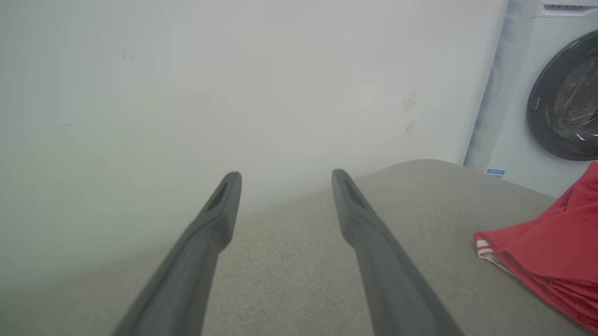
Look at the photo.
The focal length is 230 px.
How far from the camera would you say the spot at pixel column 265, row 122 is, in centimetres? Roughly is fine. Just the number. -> 50
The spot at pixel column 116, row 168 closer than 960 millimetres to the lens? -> yes
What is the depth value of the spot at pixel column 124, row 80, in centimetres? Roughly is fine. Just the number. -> 36
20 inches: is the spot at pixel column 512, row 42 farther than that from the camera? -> yes
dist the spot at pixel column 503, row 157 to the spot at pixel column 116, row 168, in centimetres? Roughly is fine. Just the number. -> 132
